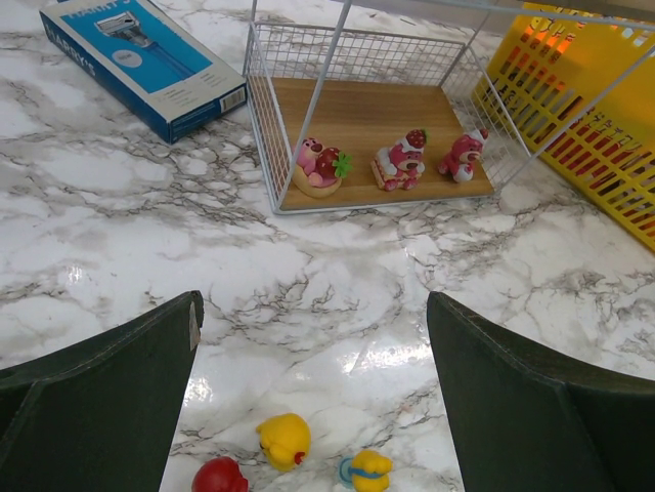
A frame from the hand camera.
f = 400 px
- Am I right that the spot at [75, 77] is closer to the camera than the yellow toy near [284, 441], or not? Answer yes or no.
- no
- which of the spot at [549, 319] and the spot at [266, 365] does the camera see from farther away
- The spot at [549, 319] is the farther one.
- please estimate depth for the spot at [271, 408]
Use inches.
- Somewhere near 13.3 in.
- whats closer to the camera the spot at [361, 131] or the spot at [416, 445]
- The nearer one is the spot at [416, 445].
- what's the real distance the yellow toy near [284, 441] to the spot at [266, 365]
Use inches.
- I get 3.3 in.
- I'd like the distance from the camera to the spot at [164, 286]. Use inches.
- About 14.0 in from the camera.
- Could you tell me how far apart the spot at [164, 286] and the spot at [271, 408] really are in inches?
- They're about 5.6 in apart.
